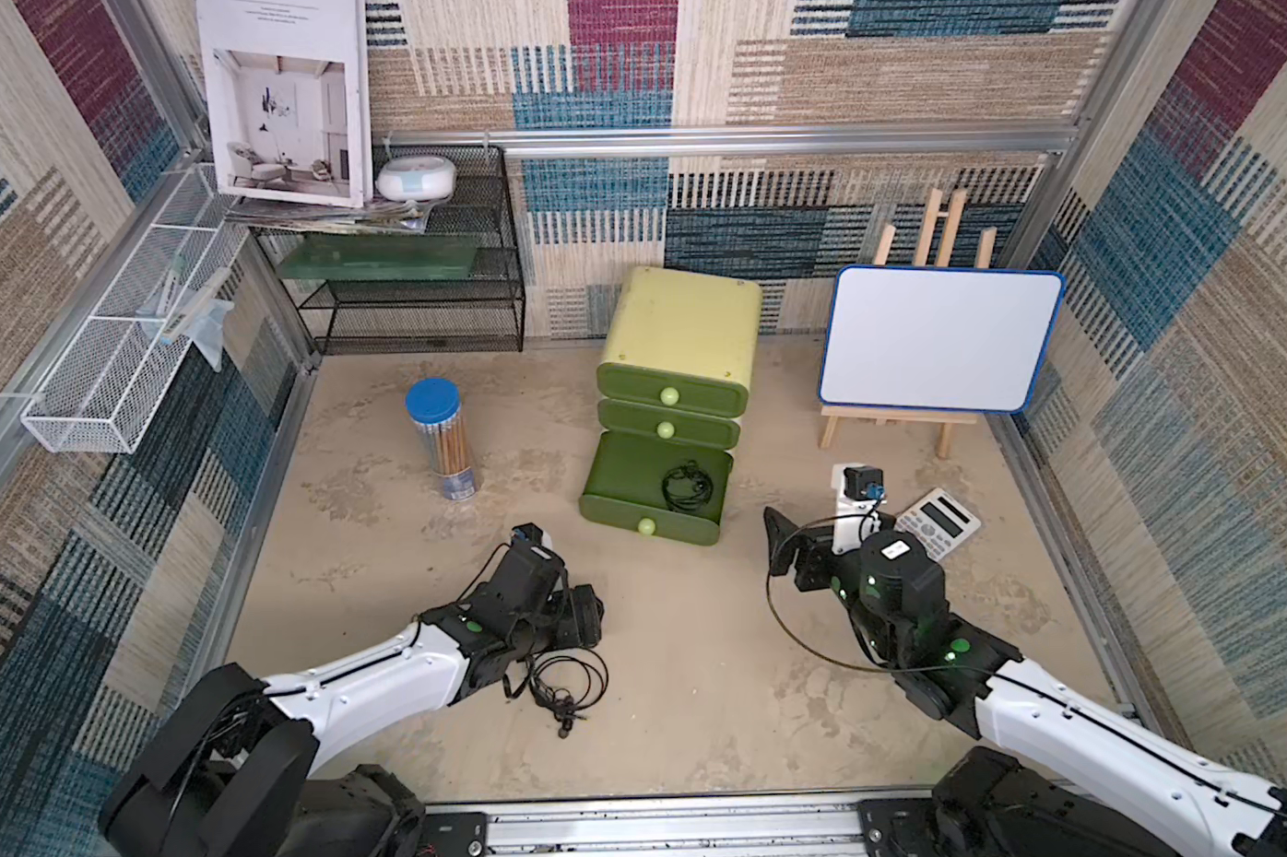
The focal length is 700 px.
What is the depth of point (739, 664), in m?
0.88
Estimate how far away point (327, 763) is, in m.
0.49
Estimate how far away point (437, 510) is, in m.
1.03
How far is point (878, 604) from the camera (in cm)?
62.8
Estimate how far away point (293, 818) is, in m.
0.45
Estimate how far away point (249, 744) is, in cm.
47.4
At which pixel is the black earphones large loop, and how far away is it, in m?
(667, 479), 1.035 m
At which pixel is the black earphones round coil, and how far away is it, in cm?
(685, 486), 103.3 cm
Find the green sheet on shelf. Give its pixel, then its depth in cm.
(309, 260), 102.2 cm
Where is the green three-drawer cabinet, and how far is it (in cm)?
(674, 372), 88.9 cm
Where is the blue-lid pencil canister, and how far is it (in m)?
(433, 405), 0.887 m
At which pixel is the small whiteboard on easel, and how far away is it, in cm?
(905, 343), 99.6 cm
